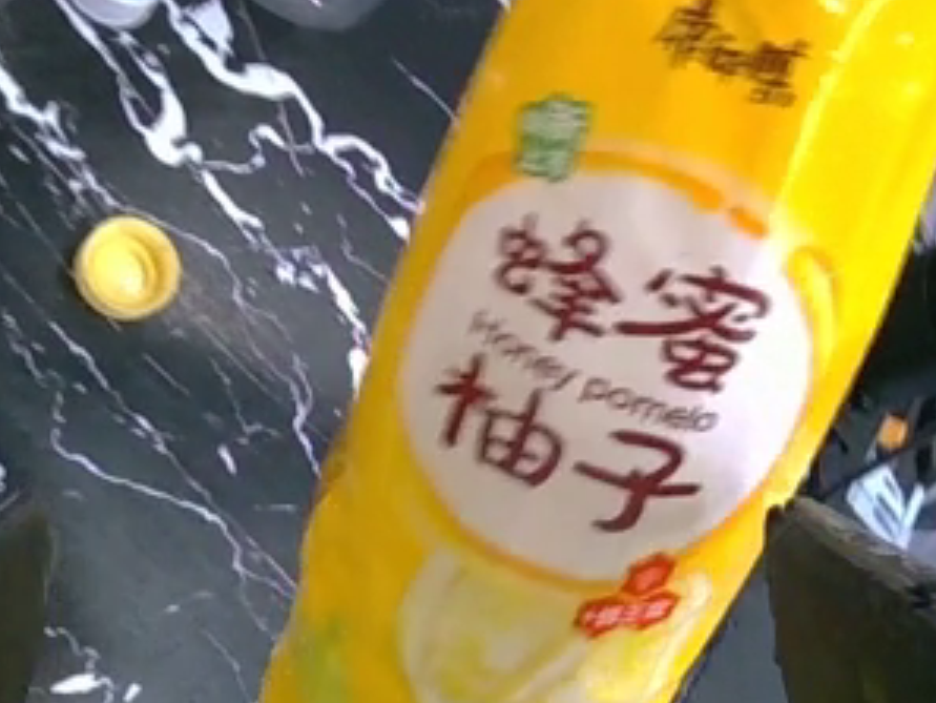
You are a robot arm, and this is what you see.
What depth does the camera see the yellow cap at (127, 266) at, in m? Close to 0.385 meters.
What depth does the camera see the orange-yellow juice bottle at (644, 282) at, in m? Close to 0.137 meters.
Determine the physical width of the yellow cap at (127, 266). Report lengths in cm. Just about 3.1 centimeters.
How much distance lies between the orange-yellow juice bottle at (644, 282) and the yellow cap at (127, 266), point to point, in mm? 274 millimeters
